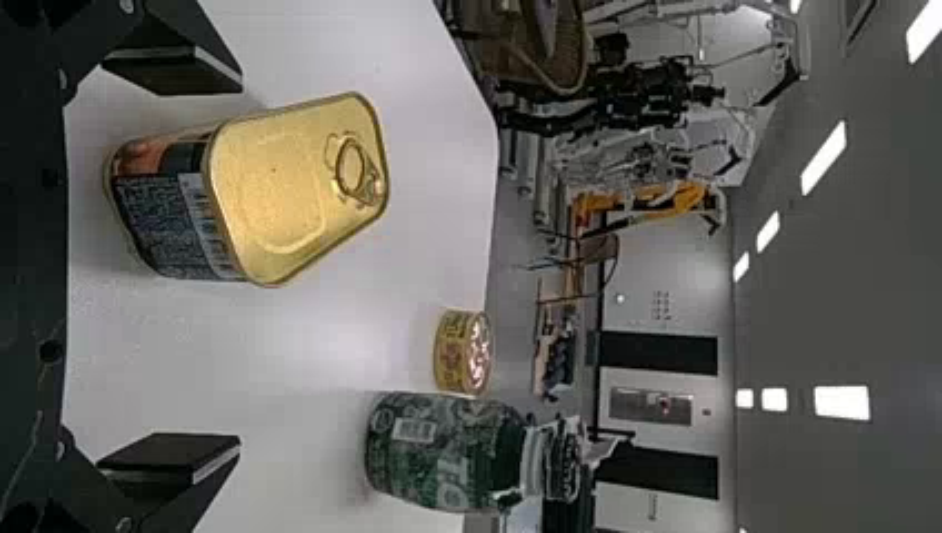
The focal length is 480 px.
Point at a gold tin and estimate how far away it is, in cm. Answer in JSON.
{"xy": [243, 194], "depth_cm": 15.1}
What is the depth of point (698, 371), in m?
7.338
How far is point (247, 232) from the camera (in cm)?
15.2
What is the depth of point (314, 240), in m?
0.185
